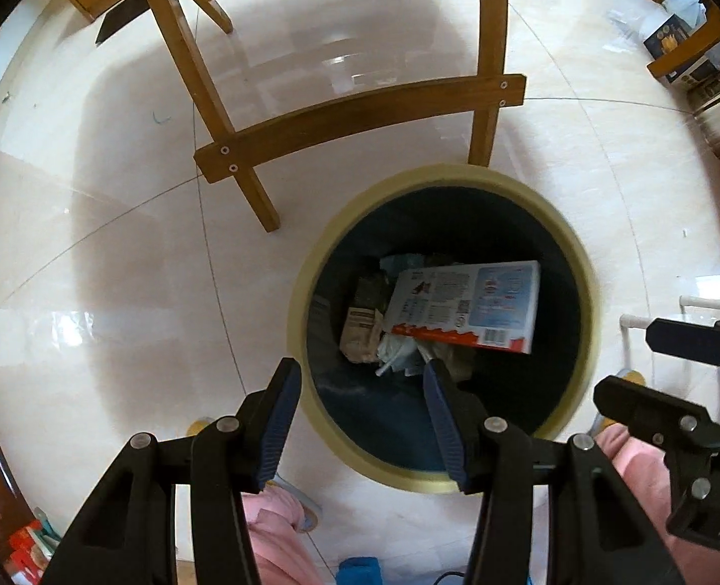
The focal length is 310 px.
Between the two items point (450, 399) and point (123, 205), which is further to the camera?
point (123, 205)

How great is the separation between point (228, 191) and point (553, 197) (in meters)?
0.602

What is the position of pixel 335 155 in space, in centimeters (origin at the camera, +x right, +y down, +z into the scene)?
(-4.5, -24.3, 50.7)

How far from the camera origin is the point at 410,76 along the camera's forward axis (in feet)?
1.652

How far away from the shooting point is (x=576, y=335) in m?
0.225

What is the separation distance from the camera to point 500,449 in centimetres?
6.2

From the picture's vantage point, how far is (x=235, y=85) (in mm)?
512

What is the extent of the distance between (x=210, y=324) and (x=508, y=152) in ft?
2.047

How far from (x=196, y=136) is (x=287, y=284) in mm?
385

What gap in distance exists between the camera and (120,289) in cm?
51.7

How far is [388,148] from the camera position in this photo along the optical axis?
504mm

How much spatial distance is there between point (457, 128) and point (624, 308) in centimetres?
49.5

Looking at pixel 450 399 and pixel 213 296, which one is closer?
pixel 450 399

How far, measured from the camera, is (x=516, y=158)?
472 mm

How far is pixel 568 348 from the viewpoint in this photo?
0.232 meters

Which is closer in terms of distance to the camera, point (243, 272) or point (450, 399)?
point (450, 399)

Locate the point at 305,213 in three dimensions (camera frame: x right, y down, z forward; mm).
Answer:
(-93, -134, 509)
